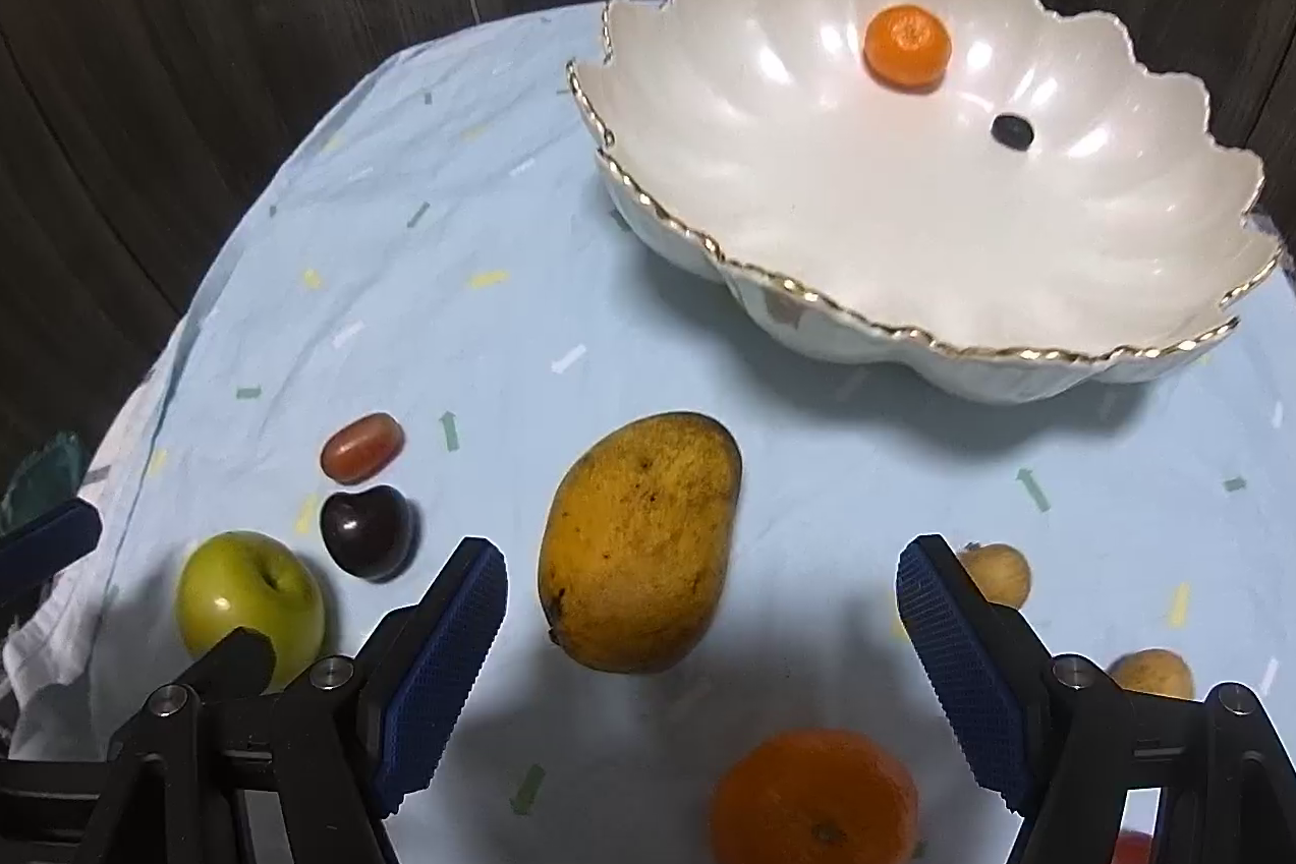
front-most of the yellow-orange mango, the small orange mandarin: The yellow-orange mango
which farther the large round orange vs the small dark berry: The small dark berry
the yellow-orange mango span across: 5 cm
